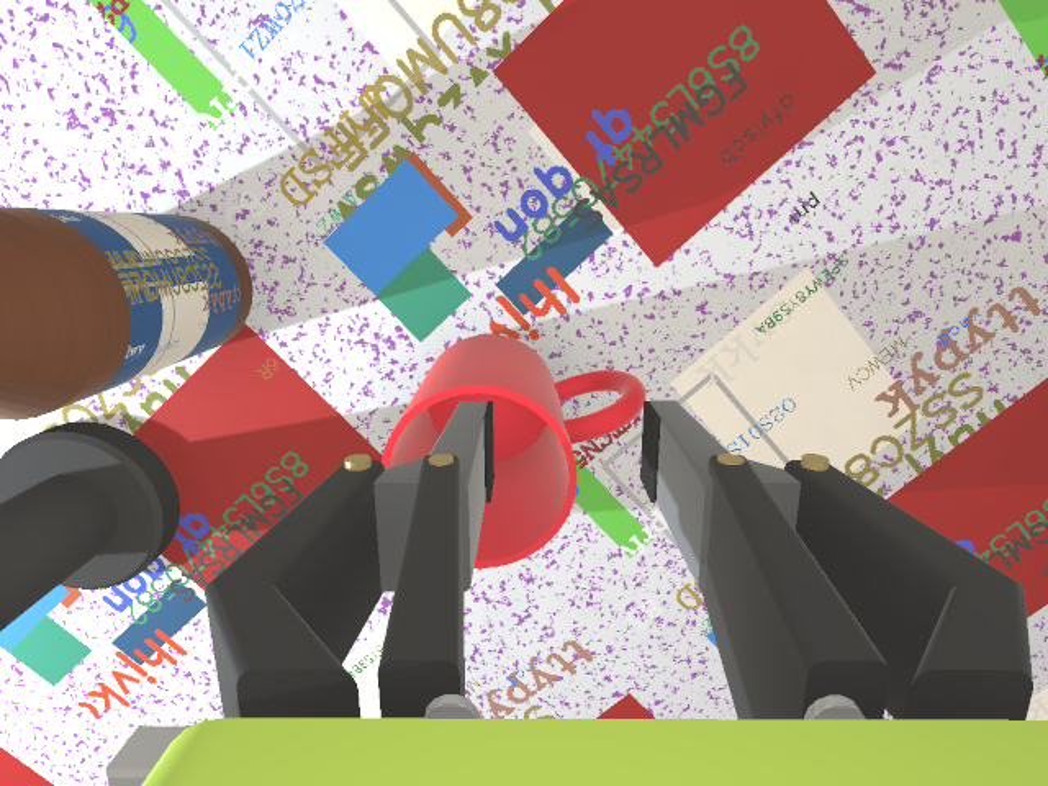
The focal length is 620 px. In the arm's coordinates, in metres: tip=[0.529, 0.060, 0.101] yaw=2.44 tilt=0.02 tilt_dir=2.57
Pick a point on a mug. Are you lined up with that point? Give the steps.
Mug: at (518, 434)
Spot straight below the gripper: (541, 336)
Gap right in the picture ≈ -0.012 m
Gap up in the picture ≈ -0.052 m
Picture right, in the arm's axes = (cos(yaw), sin(yaw)) = (cos(2.44), sin(2.44)) = (-0.764, 0.645)
Picture up, in the arm's axes = (-sin(yaw), cos(yaw)) = (-0.645, -0.764)
Move = gap right · picture right + gap up · picture up = -0.012 · (-0.764, 0.645) + (-0.052) · (-0.645, -0.764) = (0.043, 0.032) m
New position = tip + move = (0.529, 0.060) + (0.043, 0.032) = (0.572, 0.092) m
Distance to move = √(0.043² + 0.032²) = 0.054 m
Lined up (within 0.02 m)? 0.054 ≥ 0.02, so no
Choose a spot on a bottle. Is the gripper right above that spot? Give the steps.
Bottle: at (108, 300)
Spot straight below the gripper: (541, 336)
Gap right in the picture ≈ -0.146 m
Gap up in the picture ≈ 0.032 m
Picture right, in the arm's axes = (cos(yaw), sin(yaw)) = (cos(2.44), sin(2.44)) = (-0.764, 0.645)
Picture up, in the arm's axes = (-sin(yaw), cos(yaw)) = (-0.645, -0.764)
Move = gap right · picture right + gap up · picture up = -0.146 · (-0.764, 0.645) + 0.032 · (-0.645, -0.764) = (0.091, -0.119) m
New position = tip + move = (0.529, 0.060) + (0.091, -0.119) = (0.620, -0.059) m
Distance to move = √(0.091² + (-0.119)²) = 0.150 m
Lined up (within 0.02 m)? 0.150 ≥ 0.02, so no
